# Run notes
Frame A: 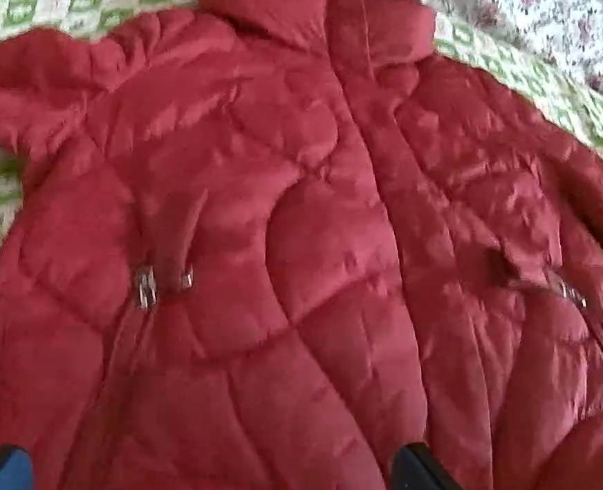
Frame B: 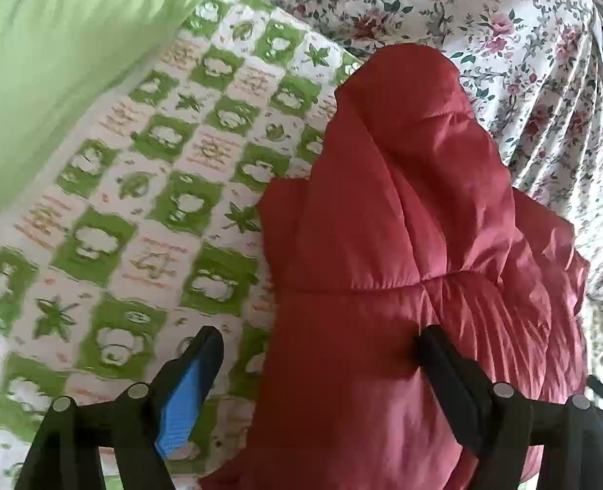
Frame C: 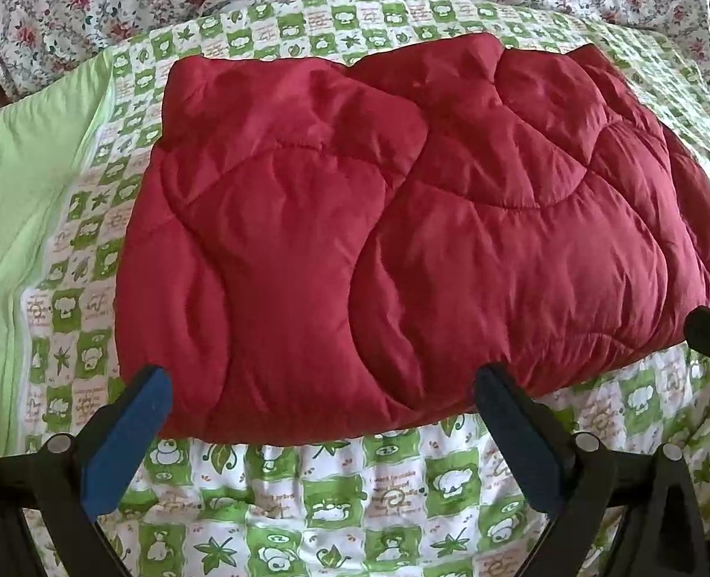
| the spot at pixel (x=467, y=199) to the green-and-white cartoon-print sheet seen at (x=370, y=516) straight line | 0.21 m |
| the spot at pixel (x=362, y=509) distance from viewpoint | 0.21 m |
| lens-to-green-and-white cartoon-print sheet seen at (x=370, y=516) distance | 0.21 m |
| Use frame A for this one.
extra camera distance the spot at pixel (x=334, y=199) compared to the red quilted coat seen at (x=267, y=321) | 0.06 m |
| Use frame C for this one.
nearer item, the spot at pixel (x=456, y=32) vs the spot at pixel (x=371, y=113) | The spot at pixel (x=371, y=113) |
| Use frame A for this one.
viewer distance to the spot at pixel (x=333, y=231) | 0.25 m |
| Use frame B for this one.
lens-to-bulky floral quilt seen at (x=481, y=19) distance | 0.19 m |
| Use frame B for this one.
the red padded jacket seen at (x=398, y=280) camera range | 0.12 m |
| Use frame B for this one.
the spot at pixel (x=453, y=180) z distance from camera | 0.15 m |
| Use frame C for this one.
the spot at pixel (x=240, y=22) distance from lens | 0.40 m |
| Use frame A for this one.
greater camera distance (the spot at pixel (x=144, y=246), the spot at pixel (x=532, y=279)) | The spot at pixel (x=532, y=279) |
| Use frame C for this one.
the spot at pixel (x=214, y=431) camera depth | 0.18 m |
